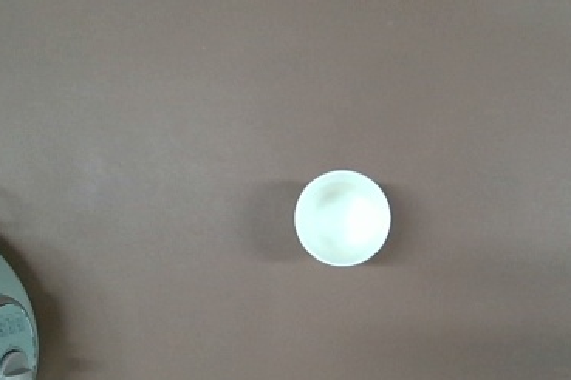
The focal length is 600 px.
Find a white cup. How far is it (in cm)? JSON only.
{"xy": [341, 210], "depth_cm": 52.6}
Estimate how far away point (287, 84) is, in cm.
56.3
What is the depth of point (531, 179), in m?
0.565
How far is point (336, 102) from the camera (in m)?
0.564
